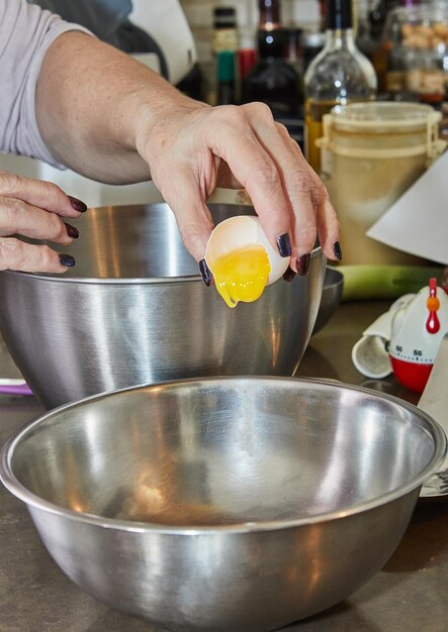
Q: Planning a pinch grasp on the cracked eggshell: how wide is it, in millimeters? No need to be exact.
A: 46 mm.
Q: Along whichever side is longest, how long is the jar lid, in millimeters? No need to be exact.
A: 96 mm.
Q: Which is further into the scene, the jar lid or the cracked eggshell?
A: The jar lid.
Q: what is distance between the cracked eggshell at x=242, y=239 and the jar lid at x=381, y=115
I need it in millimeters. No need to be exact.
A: 571 mm.
